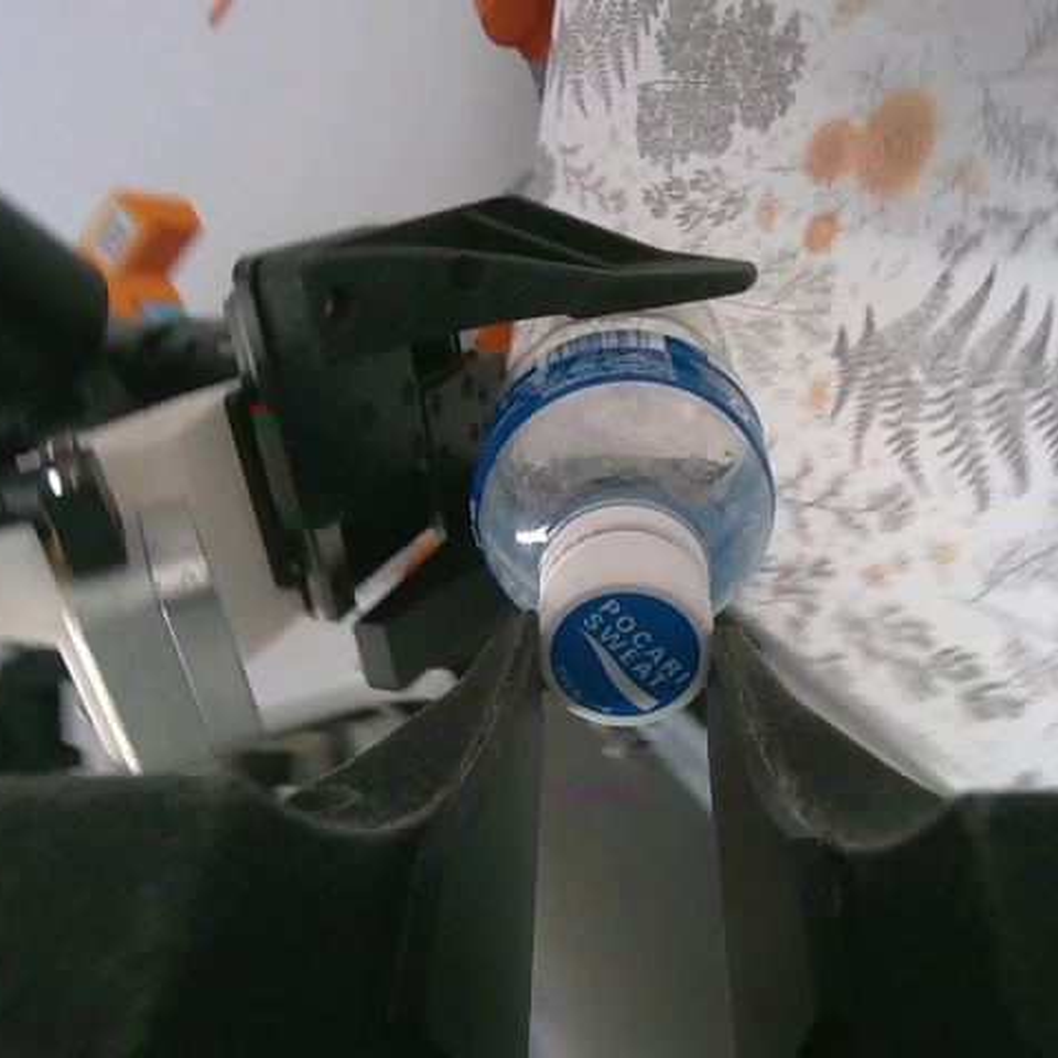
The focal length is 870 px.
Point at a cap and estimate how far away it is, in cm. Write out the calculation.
Pixel: (624, 571)
Edge pixels: (625, 505), (625, 724)
Apparent size = 724 - 505 = 219 px
Real size ≈ 3.7 cm
Distance = focal length * real size / apparent size = 870 * 3.7 / 219 = 14.7 cm
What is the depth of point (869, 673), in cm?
42.5
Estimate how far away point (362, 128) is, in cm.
66.5
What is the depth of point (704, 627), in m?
0.136
